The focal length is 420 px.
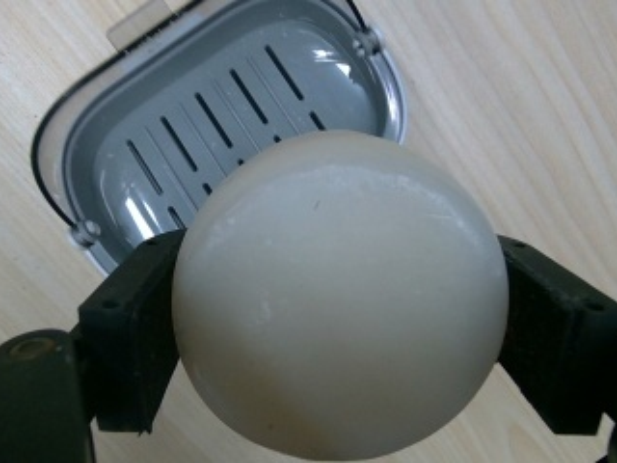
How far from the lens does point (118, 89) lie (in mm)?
153

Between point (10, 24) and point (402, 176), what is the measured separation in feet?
0.619

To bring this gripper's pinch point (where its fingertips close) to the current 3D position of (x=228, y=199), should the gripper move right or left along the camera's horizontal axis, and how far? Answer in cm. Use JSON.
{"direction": "left", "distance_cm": 1.9}

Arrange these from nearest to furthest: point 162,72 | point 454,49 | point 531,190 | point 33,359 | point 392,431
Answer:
point 33,359 → point 392,431 → point 162,72 → point 454,49 → point 531,190

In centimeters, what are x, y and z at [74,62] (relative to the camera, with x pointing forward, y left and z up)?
(17.6, 10.1, 7.3)

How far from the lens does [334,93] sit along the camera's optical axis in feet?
0.555

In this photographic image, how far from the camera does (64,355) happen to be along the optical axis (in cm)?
6.1

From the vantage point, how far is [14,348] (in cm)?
6.2

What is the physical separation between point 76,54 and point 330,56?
109mm

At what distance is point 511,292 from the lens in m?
0.085

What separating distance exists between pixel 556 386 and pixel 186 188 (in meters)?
0.139

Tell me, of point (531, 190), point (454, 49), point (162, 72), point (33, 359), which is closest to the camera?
point (33, 359)

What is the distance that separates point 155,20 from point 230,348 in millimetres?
159

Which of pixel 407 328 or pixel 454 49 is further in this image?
pixel 454 49

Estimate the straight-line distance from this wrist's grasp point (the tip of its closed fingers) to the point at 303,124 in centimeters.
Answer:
7.6

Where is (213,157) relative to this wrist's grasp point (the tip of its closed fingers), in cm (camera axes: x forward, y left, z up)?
(5.4, 4.3, 3.6)

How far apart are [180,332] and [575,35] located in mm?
222

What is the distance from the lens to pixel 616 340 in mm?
68

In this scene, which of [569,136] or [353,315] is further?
[569,136]

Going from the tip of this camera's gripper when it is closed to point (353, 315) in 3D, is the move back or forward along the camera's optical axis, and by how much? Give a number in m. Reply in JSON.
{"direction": "back", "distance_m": 0.039}

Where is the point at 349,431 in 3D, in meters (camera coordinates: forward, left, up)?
(0.080, -0.008, -0.038)

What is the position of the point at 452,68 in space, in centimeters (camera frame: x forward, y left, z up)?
(19.6, -6.7, 7.6)

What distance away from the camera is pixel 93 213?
15.5 centimetres

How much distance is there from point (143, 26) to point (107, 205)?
0.080 meters

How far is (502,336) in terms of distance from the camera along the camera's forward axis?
82 mm

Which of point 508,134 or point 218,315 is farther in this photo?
point 508,134

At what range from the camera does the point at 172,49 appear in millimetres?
152
